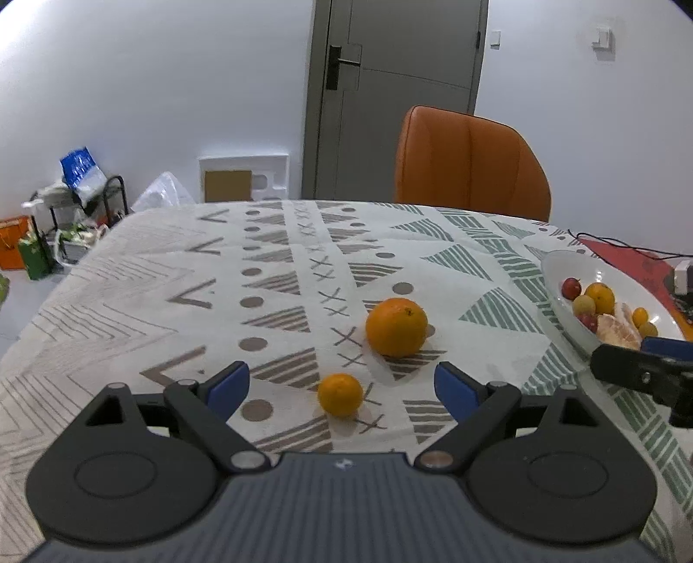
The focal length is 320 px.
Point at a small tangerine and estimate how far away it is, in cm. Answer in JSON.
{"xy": [341, 395], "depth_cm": 16.4}
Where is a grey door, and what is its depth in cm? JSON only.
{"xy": [393, 94], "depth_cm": 136.3}
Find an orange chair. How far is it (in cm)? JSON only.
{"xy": [470, 167], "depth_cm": 71.0}
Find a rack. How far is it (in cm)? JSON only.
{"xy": [73, 217], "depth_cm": 126.5}
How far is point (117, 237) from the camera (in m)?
0.32
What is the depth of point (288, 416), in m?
0.17
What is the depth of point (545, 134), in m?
0.98
